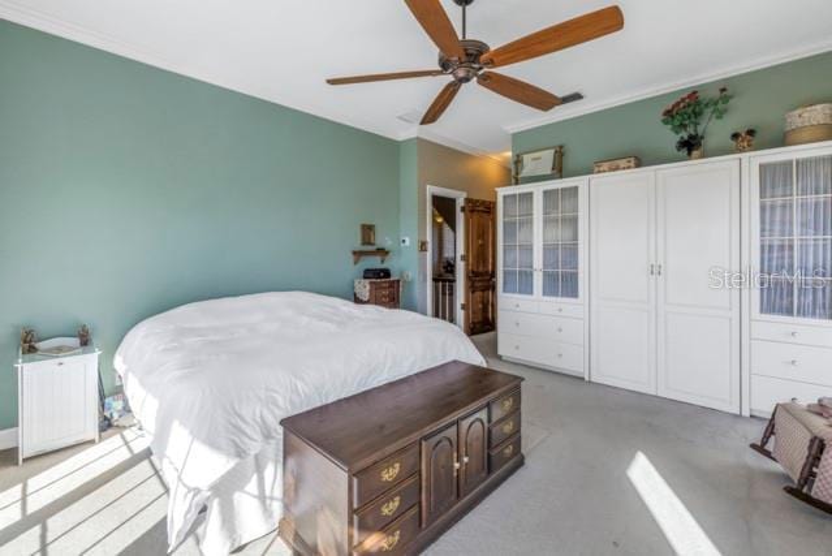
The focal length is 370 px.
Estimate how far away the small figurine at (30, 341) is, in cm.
245.7
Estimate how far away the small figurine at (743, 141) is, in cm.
301.3
